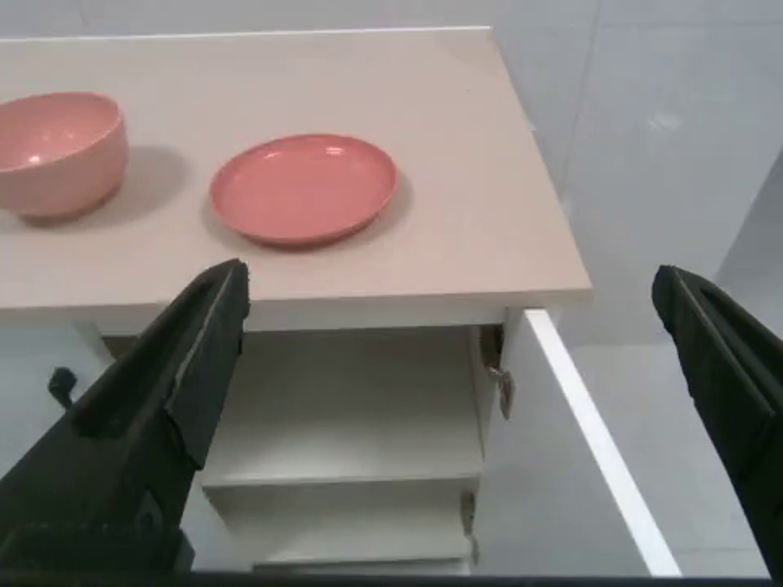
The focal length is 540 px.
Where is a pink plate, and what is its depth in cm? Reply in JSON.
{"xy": [304, 188], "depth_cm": 52.1}
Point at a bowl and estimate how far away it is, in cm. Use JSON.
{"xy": [5, 152], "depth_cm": 49.4}
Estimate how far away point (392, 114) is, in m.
0.64
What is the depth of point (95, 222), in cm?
47.9
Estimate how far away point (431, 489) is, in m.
0.96
